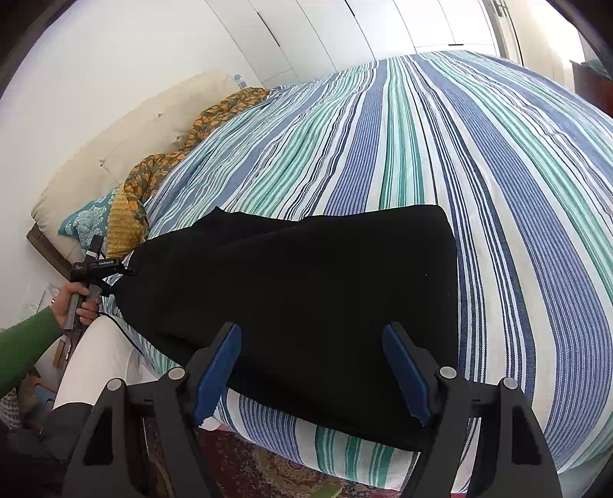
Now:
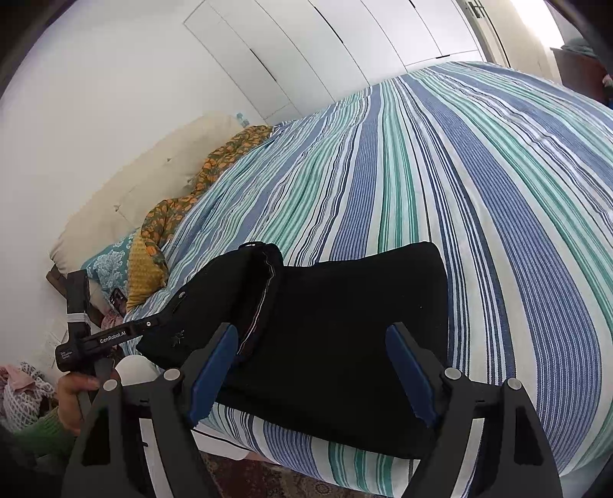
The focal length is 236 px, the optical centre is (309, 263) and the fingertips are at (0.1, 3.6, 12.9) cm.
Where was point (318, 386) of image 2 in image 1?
[307, 356]
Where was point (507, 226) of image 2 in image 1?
[520, 206]
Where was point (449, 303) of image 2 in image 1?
[459, 274]
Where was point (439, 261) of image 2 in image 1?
[447, 227]
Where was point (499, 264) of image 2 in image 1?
[513, 242]
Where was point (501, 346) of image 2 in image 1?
[519, 327]
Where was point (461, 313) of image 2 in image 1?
[473, 287]
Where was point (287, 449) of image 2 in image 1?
[266, 429]
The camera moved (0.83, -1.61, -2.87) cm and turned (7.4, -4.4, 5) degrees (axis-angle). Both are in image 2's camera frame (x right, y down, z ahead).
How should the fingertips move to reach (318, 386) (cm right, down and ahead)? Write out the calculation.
In image 1: (307, 356)
Lens distortion: large, but it mostly cancels out here
Corrected for the turn = (307, 356) rotated by (-7.4, 4.4, -5) degrees = (336, 393)
Parallax in x = 336 - 318 = 18 px
Pixels from centre = 336 - 309 = 27 px
Depth = (focal length * move right - pixels from centre * move ahead) / parallax = (236 * 0.83 - 27 * (-2.87)) / 18 = (195.88 - (-77.49)) / 18 = 273.37 / 18 = 15.2 cm
Right of the camera: about 0.6 cm
Down from the camera: about 8.8 cm
Offset = (right, down, depth) - fingertips = (0.6, 8.8, 15.2) - (0.1, 3.6, 12.9) = (0.5, 5.2, 2.3) cm
Between the fingers? no
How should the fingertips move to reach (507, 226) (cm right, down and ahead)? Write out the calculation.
In image 1: (520, 206)
Lens distortion: too large to triangulate
Depth by eye: about 16.9 cm
Right of the camera: about 19.5 cm
Down from the camera: about -3.6 cm
Offset = (right, down, depth) - fingertips = (19.5, -3.6, 16.9) - (0.1, 3.6, 12.9) = (19.4, -7.2, 4.0) cm
Between the fingers? no
